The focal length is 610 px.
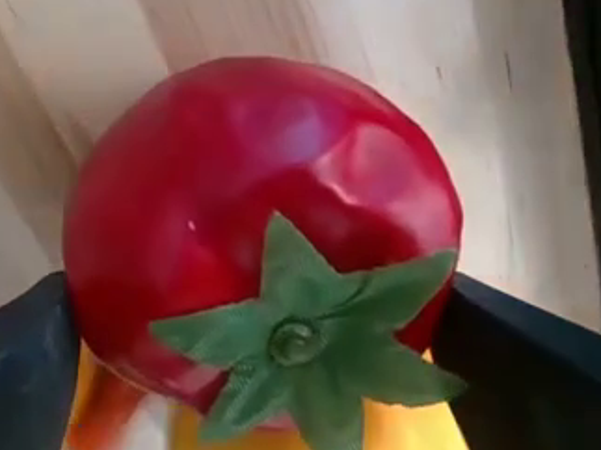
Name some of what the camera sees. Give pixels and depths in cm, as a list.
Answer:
- red tomato (265, 238): 8.1 cm

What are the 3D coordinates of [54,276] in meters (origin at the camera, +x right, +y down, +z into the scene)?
(-0.041, 0.009, 0.096)

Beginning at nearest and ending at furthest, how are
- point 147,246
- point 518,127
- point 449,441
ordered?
point 147,246
point 449,441
point 518,127

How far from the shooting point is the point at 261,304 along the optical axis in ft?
0.277

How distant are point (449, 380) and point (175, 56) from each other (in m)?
0.085

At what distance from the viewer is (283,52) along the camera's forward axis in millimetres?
138

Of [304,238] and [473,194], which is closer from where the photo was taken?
[304,238]

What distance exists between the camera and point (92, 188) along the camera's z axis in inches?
3.42

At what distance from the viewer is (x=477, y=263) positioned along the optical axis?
0.187 metres

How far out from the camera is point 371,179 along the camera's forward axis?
0.277 feet

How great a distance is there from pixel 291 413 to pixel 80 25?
86 mm

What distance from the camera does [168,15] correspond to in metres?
0.125

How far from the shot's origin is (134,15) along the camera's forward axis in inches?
4.80

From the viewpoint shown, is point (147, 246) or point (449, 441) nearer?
point (147, 246)

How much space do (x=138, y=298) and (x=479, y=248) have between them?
12.5 cm

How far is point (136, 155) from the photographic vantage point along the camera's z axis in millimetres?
83

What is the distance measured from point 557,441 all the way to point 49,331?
6.6 cm

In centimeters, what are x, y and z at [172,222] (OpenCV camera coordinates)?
(-1.7, 0.0, 8.0)
